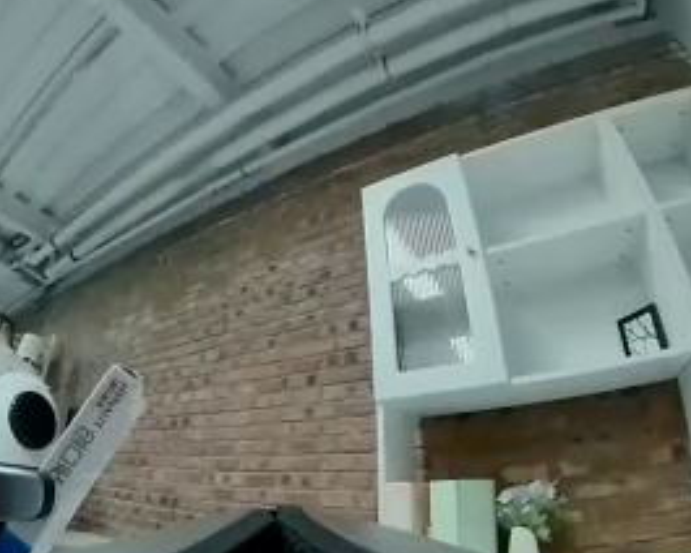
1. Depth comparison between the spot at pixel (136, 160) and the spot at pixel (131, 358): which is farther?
the spot at pixel (136, 160)
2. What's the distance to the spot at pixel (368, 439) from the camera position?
1.18 m
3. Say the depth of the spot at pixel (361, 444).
1.18 m
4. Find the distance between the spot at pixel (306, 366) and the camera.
1.41 m
